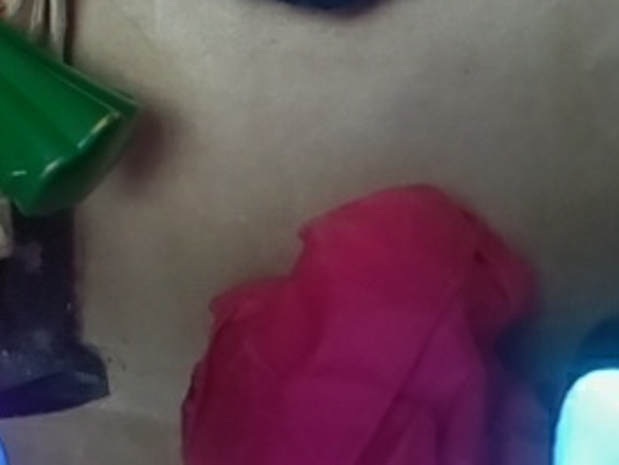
**Where in the image do you see the red paper, and how far from the camera (in mm)? Answer in JSON.**
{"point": [358, 402], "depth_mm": 88}

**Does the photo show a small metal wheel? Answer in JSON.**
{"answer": false}

